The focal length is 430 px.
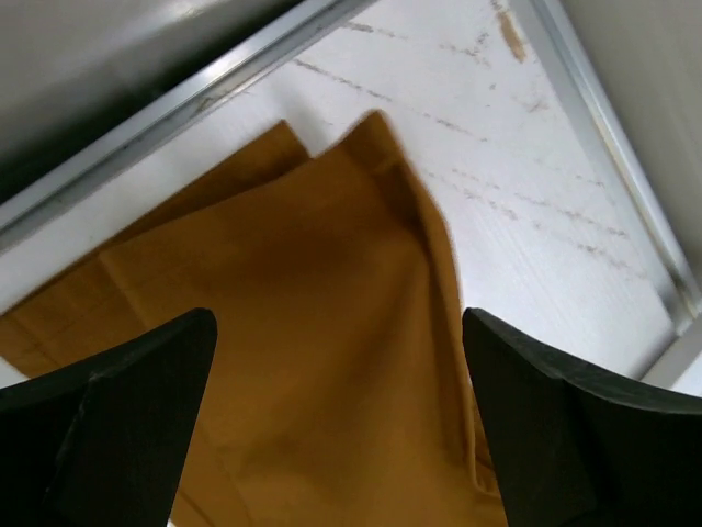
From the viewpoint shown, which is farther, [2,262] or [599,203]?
[599,203]

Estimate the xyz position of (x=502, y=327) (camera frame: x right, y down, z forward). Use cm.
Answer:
(4.1, 1.6, 11.9)

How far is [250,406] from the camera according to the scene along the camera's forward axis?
9.05 inches

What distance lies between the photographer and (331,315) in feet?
0.78

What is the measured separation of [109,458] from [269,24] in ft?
0.71

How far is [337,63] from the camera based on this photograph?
228 mm

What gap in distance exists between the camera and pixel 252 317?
0.23m

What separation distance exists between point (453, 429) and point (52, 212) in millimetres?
252

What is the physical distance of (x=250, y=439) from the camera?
0.23m

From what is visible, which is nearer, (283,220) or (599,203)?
(283,220)

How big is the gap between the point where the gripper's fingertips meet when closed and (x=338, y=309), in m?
0.09

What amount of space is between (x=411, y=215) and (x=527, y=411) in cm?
16.1

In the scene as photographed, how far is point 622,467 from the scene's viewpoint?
61 mm

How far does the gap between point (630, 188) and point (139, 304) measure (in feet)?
1.02

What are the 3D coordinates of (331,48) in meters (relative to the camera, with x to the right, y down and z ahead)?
(-0.012, -0.117, 0.227)

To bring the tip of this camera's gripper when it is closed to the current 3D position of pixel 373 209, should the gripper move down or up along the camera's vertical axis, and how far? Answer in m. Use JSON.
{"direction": "up", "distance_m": 0.050}

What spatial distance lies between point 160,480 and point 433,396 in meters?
0.18

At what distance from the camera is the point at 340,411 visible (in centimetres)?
24.5

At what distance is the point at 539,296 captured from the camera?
27.8 centimetres

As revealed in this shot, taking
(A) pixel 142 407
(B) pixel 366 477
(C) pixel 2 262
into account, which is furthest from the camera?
(B) pixel 366 477

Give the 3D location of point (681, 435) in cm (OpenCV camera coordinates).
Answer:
(3.8, 1.9, 4.9)

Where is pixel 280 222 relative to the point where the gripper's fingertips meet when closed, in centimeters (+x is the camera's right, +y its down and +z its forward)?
(-3.3, -4.1, 7.8)

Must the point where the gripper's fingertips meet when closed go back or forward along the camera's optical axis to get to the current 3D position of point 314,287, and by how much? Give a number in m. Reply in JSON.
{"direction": "forward", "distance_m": 0.084}

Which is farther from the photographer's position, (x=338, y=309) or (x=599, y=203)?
(x=599, y=203)

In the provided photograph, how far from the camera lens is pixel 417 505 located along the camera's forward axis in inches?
10.52

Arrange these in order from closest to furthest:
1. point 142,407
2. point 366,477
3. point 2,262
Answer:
1. point 142,407
2. point 2,262
3. point 366,477

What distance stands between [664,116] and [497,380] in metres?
0.25
